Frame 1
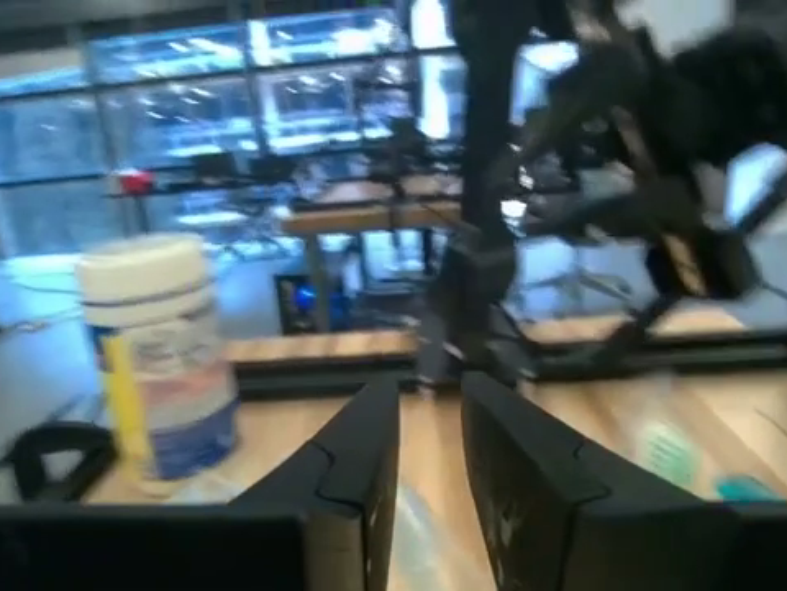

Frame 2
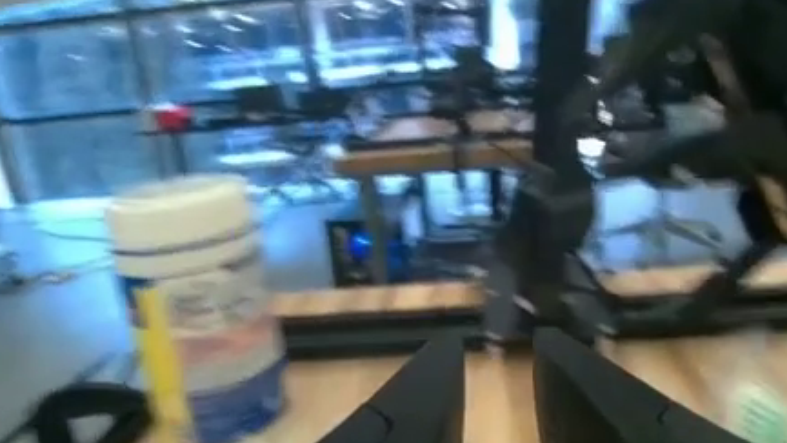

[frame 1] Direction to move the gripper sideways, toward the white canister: left.
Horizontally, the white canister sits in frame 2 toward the left.
